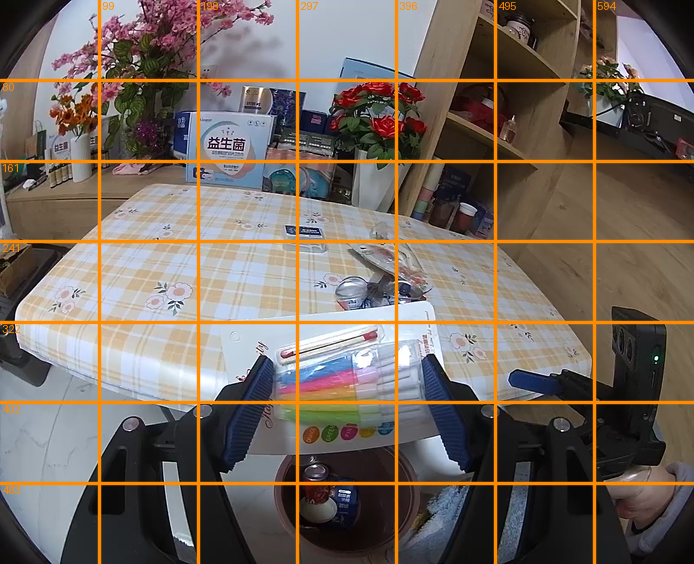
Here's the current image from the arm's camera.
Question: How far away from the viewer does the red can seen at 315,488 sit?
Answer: The camera is separated from the red can seen at 315,488 by 47.7 centimeters.

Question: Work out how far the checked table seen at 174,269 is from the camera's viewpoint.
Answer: Along the camera's viewing axis, the checked table seen at 174,269 is 34.9 centimeters out.

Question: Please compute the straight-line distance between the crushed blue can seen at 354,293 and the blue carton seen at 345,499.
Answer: A straight line from the crushed blue can seen at 354,293 to the blue carton seen at 345,499 would be 53.1 centimeters long.

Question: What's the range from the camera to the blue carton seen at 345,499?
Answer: The camera depth at the blue carton seen at 345,499 is 51.0 centimeters.

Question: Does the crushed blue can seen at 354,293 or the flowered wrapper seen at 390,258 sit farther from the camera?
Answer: Of the crushed blue can seen at 354,293 and the flowered wrapper seen at 390,258, the more distant from the viewpoint is the flowered wrapper.

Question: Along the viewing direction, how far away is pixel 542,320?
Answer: The range from the camera to pixel 542,320 is 53.0 centimeters.

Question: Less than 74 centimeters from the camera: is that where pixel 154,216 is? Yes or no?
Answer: Yes

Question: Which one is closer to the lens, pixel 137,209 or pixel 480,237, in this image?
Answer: Of pixel 137,209 and pixel 480,237, nearest the camera position is pixel 137,209.

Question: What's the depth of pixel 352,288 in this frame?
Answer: The image puts pixel 352,288 at a depth of 39.4 centimeters.

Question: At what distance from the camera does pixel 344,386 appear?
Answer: The distance between the lens and pixel 344,386 is 11.5 centimeters.

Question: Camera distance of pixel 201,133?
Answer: The estimated depth of pixel 201,133 from the camera is 62.2 centimeters.

